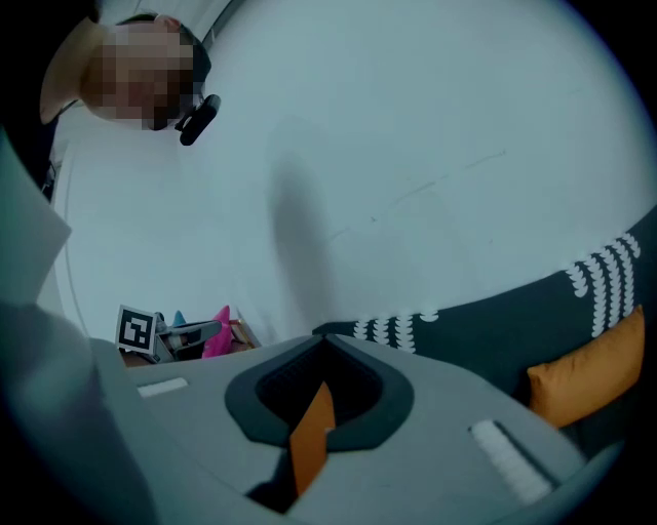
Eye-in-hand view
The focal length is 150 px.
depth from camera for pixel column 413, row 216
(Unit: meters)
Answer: ~0.309 m.
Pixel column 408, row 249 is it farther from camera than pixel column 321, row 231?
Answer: No.
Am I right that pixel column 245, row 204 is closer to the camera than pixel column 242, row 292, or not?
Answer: Yes.
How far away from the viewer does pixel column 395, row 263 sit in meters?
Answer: ~0.363 m.
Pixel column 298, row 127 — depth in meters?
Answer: ~0.365 m.
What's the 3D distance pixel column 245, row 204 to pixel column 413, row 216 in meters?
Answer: ~0.621 m.
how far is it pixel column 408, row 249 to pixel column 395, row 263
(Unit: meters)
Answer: ~0.045 m.
